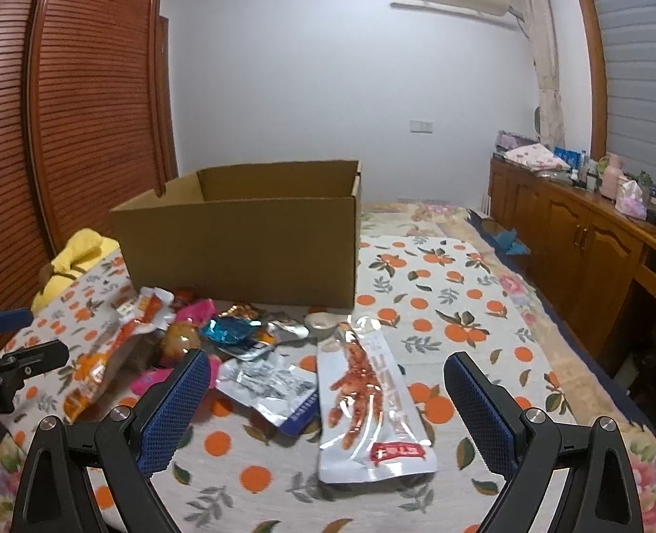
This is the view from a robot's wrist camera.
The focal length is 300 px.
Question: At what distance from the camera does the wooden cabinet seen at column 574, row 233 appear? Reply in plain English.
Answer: 1056 millimetres or so.

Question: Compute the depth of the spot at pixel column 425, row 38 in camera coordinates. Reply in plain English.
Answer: Roughly 1585 millimetres.

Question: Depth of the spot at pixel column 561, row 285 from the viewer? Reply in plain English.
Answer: It's roughly 1206 millimetres from the lens.

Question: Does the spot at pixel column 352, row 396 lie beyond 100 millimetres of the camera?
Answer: yep

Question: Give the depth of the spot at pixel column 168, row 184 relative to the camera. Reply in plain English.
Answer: 415 millimetres or so.

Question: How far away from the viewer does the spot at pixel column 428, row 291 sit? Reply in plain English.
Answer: Maybe 341 millimetres.

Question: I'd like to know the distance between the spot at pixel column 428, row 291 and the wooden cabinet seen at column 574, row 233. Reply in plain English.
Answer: Roughly 1312 millimetres.

